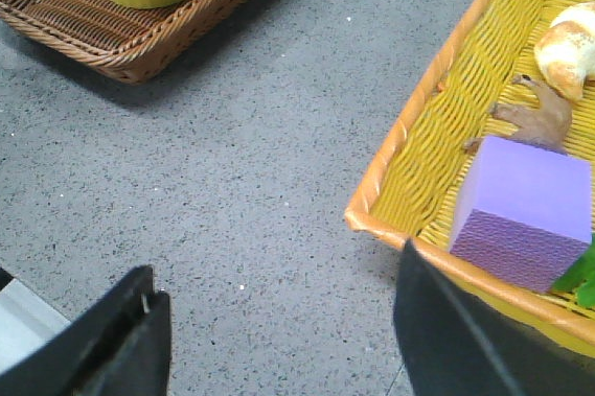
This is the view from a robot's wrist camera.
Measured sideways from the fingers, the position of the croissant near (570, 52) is 22.7 centimetres to the right.
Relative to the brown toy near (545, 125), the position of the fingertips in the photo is lower.
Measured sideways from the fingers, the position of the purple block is 13.4 centimetres to the right.
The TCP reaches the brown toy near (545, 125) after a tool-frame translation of 18.7 centimetres to the right, 3.5 centimetres down and 24.9 centimetres forward.
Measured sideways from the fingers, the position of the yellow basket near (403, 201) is 8.0 centimetres to the right.
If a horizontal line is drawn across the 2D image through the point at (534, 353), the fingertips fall above it.
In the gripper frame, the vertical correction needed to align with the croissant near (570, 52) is 0.7 centimetres up.
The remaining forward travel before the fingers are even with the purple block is 15.6 centimetres.
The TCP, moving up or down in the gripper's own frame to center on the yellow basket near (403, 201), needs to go 6.8 centimetres down.
